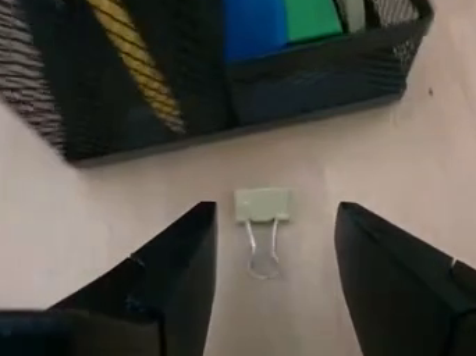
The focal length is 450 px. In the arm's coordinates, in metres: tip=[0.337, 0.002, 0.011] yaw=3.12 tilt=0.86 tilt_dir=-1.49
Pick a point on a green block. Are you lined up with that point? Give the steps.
Green block: at (312, 17)
Spot straight below the gripper: (283, 247)
Error right in the picture ≈ 0.014 m
Error up in the picture ≈ 0.072 m
Picture right, in the arm's axes = (cos(yaw), sin(yaw)) = (cos(3.12), sin(3.12)) = (-1.000, 0.022)
Picture up, in the arm's axes = (-sin(yaw), cos(yaw)) = (-0.022, -1.000)
Move = error right · picture right + error up · picture up = 0.014 · (-1.000, 0.022) + 0.072 · (-0.022, -1.000) = (-0.016, -0.072) m
New position = tip + move = (0.337, 0.002) + (-0.016, -0.072) = (0.321, -0.070) m
Distance to move = √((-0.016)² + (-0.072)²) = 0.074 m
Lined up (within 0.02 m)? 0.074 ≥ 0.02, so no
